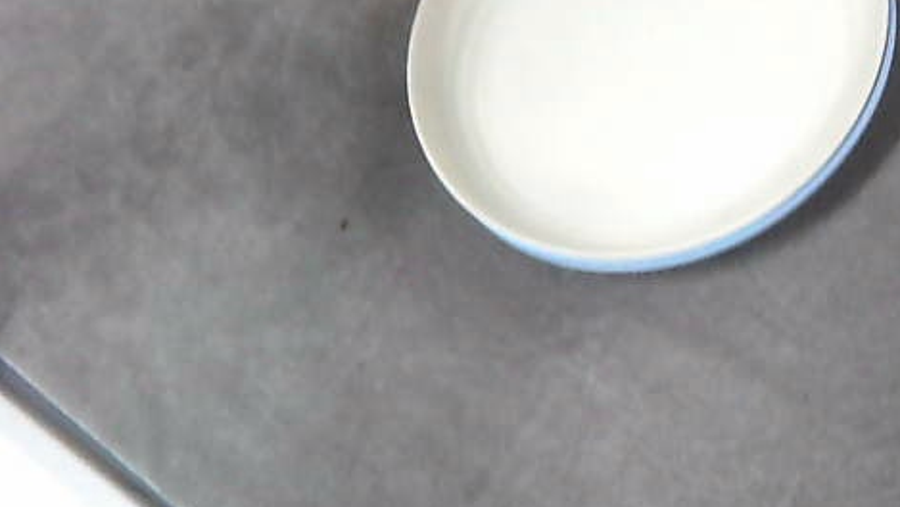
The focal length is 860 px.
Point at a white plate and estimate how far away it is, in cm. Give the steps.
Position in the image: (641, 75)
Edges: (409, 86), (881, 86)
Size in the image = 881 - 409 = 472 px
Real size ≈ 20.2 cm
Distance from the camera = focal length × real size / size in the image = 860 × 20.2 / 472 = 36.8 cm
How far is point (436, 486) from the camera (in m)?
0.365
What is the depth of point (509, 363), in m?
0.373
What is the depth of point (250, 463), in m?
0.397
